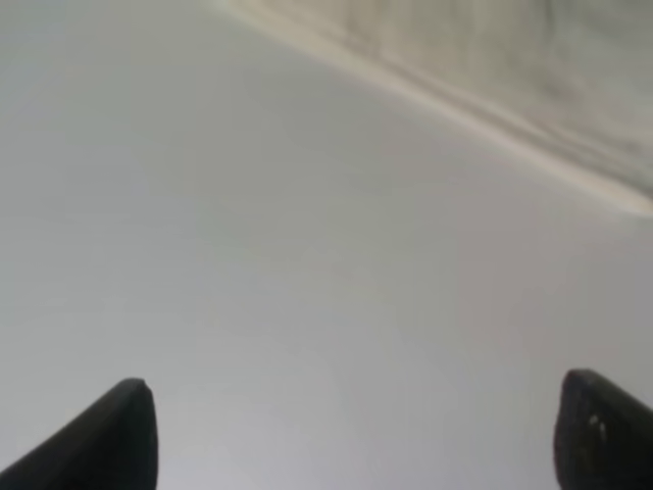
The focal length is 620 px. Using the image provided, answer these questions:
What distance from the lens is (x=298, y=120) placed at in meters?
0.223

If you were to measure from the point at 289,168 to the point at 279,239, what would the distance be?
0.086ft

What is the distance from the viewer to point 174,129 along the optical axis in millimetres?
226

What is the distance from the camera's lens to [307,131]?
0.223 m

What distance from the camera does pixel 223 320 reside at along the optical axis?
0.771ft

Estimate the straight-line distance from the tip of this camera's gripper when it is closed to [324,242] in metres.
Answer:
0.109

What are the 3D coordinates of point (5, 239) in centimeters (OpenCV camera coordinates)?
(-12.3, -0.4, 23.7)

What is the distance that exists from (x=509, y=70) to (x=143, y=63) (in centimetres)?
12.9

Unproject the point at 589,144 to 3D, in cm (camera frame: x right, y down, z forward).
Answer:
(8.9, -3.6, 21.6)

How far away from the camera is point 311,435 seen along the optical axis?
24.0cm

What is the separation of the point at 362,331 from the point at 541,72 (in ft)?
0.363

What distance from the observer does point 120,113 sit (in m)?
0.227

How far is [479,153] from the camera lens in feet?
0.720

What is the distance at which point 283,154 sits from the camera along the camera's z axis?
22.5 centimetres

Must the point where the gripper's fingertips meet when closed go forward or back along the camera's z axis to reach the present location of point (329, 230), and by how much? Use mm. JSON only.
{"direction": "forward", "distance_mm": 103}

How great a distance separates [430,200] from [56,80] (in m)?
0.142

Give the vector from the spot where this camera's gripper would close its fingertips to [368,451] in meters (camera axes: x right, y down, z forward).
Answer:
(0.011, 0.048, 0.115)

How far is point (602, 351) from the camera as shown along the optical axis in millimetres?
228

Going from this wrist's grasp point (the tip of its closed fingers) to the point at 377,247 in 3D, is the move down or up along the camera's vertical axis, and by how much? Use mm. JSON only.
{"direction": "up", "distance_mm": 31}

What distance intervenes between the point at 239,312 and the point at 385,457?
0.079 meters

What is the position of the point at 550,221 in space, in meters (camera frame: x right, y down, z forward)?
(0.078, -0.010, 0.222)
